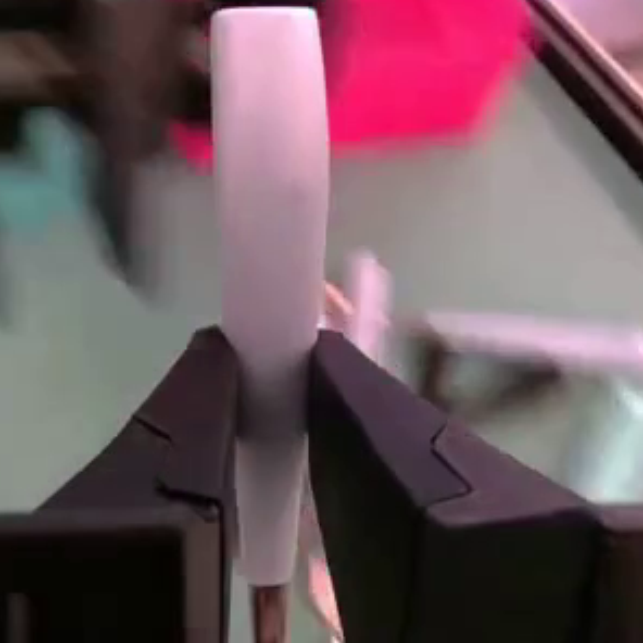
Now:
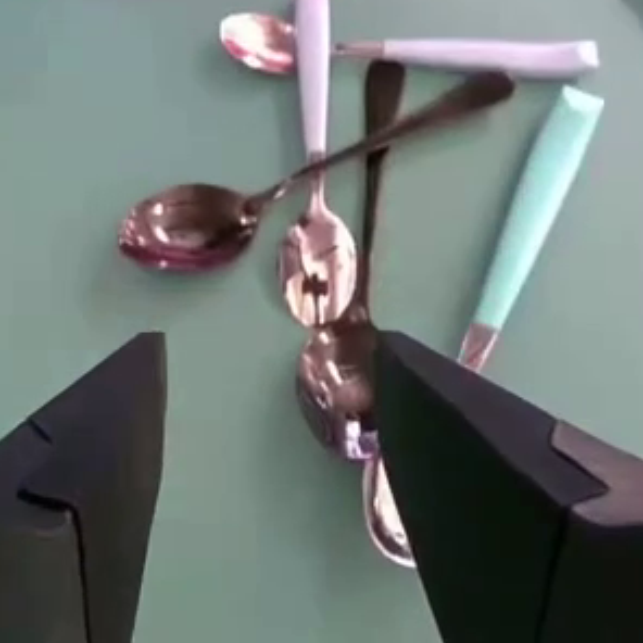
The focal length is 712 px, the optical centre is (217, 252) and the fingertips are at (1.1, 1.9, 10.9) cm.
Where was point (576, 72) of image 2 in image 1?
[631, 363]
